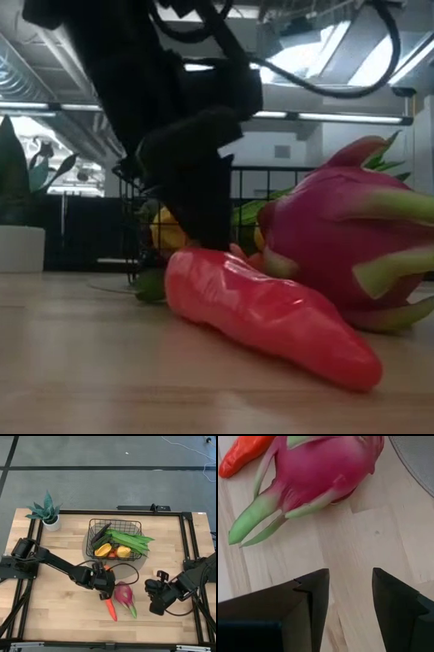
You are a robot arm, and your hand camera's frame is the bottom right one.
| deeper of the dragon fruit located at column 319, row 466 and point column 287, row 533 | Point column 287, row 533. |
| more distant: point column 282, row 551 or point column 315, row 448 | Point column 282, row 551. |
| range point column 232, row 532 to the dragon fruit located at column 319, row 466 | 9.9 cm. |
